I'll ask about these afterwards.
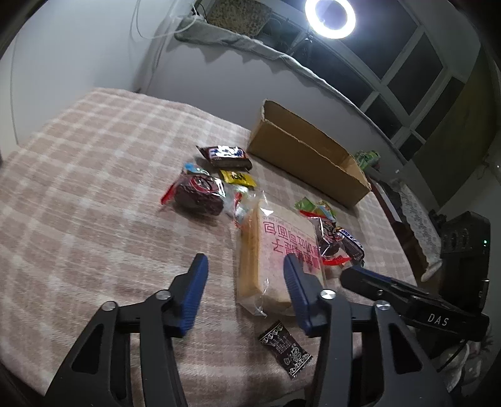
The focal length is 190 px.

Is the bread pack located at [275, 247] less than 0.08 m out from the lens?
No
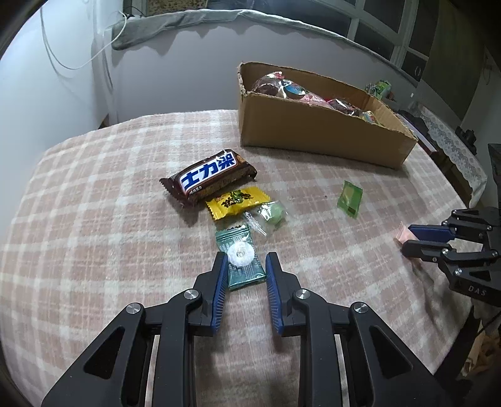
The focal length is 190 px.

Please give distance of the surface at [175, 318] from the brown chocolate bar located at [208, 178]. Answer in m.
0.107
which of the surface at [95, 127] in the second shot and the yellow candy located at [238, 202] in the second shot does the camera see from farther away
surface at [95, 127] in the second shot
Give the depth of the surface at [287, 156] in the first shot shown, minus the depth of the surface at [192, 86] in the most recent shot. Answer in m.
-0.240
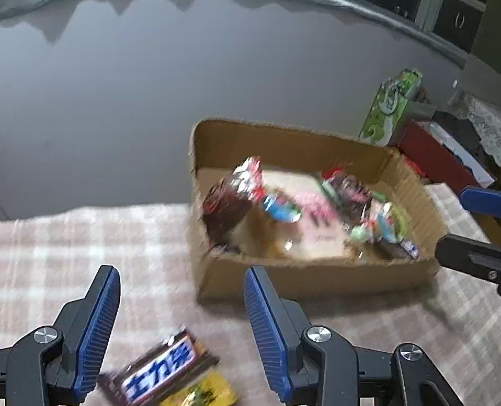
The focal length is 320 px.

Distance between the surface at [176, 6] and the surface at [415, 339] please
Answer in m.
0.631
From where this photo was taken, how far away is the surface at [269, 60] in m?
0.681
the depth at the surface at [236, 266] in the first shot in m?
0.170
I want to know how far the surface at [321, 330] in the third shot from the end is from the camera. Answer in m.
0.063
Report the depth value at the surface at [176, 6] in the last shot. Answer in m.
0.516
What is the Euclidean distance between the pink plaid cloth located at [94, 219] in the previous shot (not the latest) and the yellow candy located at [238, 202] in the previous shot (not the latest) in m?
0.130
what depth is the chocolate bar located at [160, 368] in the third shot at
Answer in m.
0.174
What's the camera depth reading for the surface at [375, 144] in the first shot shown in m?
0.875
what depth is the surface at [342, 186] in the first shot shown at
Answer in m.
0.323
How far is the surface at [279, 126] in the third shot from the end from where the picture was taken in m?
0.420
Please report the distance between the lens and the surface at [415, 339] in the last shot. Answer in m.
0.264
